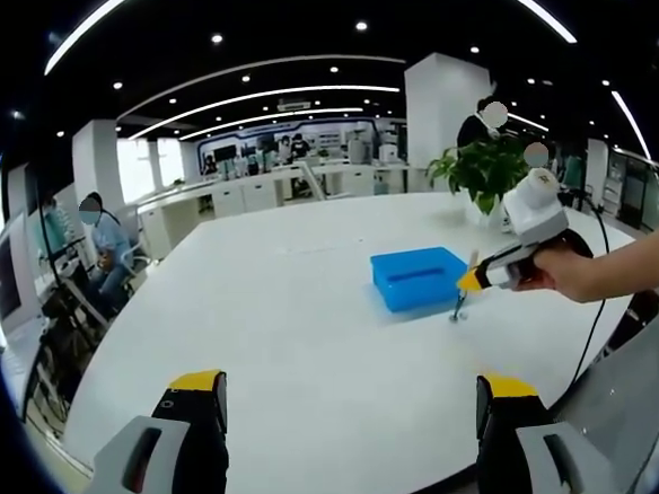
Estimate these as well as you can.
Question: Of pixel (195, 169) and pixel (327, 64), which sits deeper in the scene?
Answer: pixel (195, 169)

Question: Could you figure out which of pixel (465, 78) and pixel (210, 79) is farther away?
Answer: pixel (210, 79)

Question: How far is pixel (448, 89) from where the picture was taken? (in metres)
Answer: 2.40

Question: Does pixel (252, 161) fall at a range of less than 2.6 m from the camera? (yes/no)
Answer: No

Question: What distance separates pixel (357, 151) from pixel (252, 161)? (in metres)
Answer: 2.81

Question: How far is pixel (327, 64) to pixel (210, 79)? (in metres)
Answer: 2.02

Question: Is pixel (357, 151) more distant from the camera than 2 m? (yes/no)
Answer: Yes

Question: Can you estimate how far pixel (465, 78) is from pixel (195, 169)? (in metres)
Answer: 6.16

